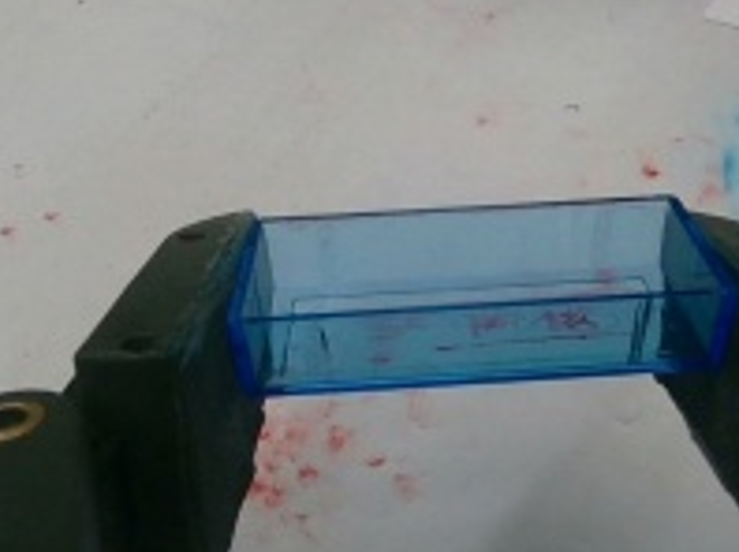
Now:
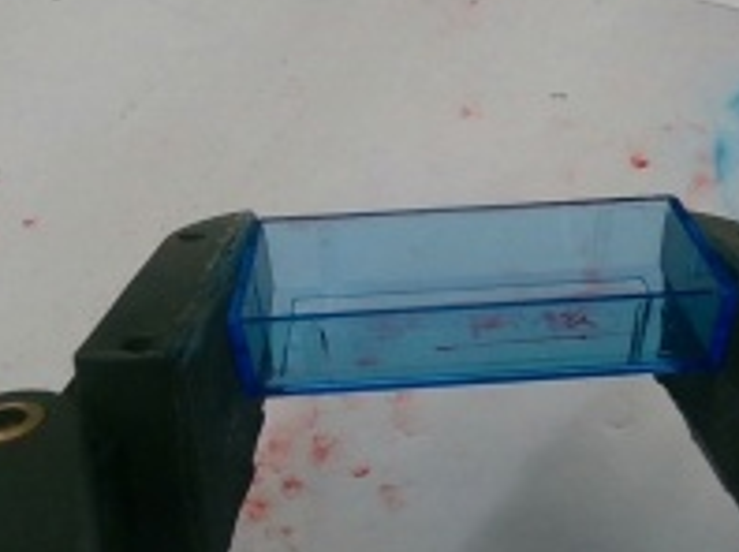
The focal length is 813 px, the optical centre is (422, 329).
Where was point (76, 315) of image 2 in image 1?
[96, 306]
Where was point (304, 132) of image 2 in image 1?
[323, 136]
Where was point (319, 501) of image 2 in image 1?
[334, 490]
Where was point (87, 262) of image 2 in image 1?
[108, 256]
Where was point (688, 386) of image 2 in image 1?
on the gripper
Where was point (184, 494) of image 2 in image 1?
on the gripper
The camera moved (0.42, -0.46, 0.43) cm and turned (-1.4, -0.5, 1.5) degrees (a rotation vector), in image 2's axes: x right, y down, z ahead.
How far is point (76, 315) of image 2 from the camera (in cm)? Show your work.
Same point in image 1: (96, 306)
Lens distortion: small
Corrected for the turn = (96, 306) rotated by (1.4, 0.5, -1.5) degrees = (103, 295)
Parallax in x = 103 − 76 = 27 px
Pixels from centre = 103 − 422 = -319 px
Depth = (focal length × move right − pixels from centre × move ahead) / parallax = (813 × 0.42 − (-319) × 0.43) / 27 = (341.46 − (-137.17)) / 27 = 478.63 / 27 = 17.7 cm
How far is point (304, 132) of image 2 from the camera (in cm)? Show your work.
Same point in image 1: (323, 136)
Lens distortion: small
Corrected for the turn = (323, 136) rotated by (1.4, 0.5, -1.5) degrees = (324, 118)
Parallax in x = 324 − 304 = 20 px
Pixels from centre = 324 − 422 = -98 px
Depth = (focal length × move right − pixels from centre × move ahead) / parallax = (813 × 0.42 − (-98) × 0.43) / 20 = (341.46 − (-42.14)) / 20 = 383.6 / 20 = 19.2 cm
